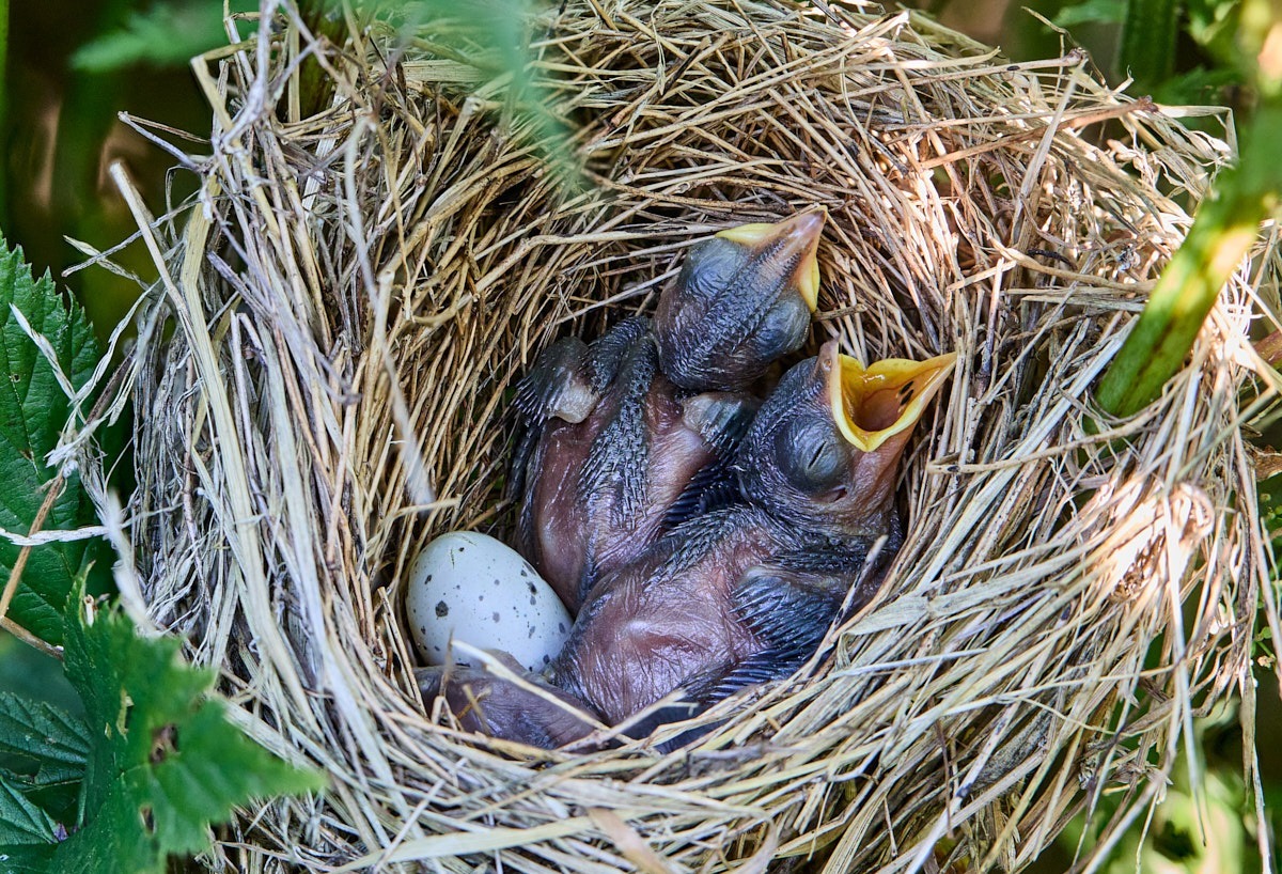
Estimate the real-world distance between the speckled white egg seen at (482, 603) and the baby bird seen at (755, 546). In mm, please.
Estimated: 35 mm.
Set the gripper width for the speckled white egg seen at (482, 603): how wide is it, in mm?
I'd put it at 15 mm.
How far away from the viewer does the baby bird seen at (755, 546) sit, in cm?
It's 17 cm away.
